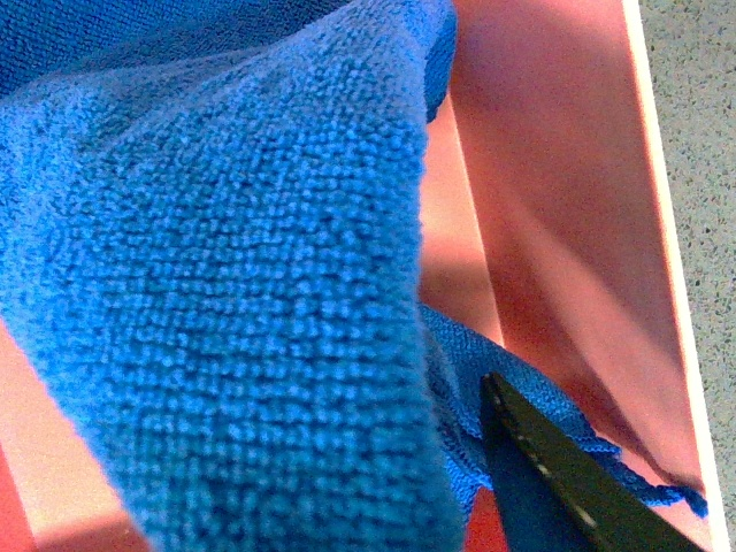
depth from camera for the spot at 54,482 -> Roughly 20 cm.
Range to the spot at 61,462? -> Roughly 20 cm.
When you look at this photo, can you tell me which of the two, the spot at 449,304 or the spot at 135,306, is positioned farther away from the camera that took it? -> The spot at 449,304.
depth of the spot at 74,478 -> Roughly 20 cm.
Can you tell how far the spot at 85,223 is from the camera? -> Roughly 6 cm.
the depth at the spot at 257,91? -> Roughly 7 cm.
